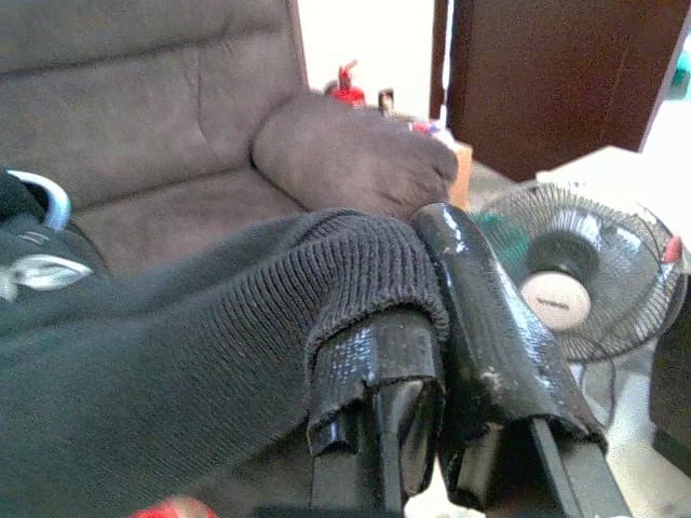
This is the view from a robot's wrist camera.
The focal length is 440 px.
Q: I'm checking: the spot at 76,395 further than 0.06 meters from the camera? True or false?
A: True.
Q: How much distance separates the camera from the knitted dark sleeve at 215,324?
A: Approx. 0.09 meters.
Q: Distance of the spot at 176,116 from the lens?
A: Approx. 1.01 meters.
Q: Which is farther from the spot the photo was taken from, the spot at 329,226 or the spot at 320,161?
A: The spot at 320,161.
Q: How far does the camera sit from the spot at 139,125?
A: Approx. 0.98 meters.
